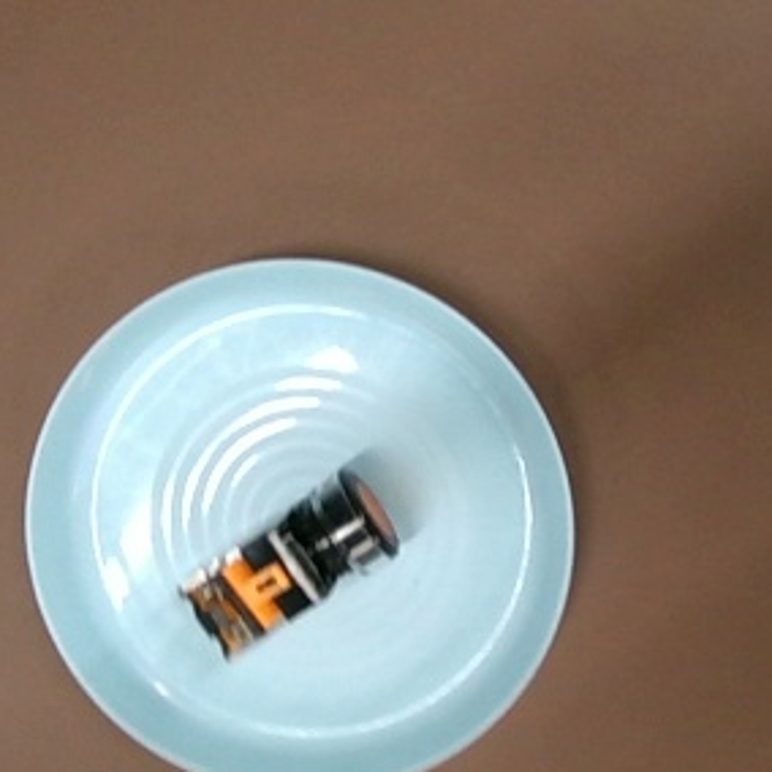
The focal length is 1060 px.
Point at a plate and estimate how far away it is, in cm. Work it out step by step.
Location: (259, 379)
Opposite edges: (28, 528), (572, 528)
Apparent span = 572 − 28 = 544 px
Physical span ≈ 18.5 cm
Depth = focal length × physical span ÷ apparent span = 1060 × 18.5 ÷ 544 = 36.0 cm
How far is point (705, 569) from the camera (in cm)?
38.0
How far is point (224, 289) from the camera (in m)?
0.348
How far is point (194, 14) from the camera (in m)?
0.349
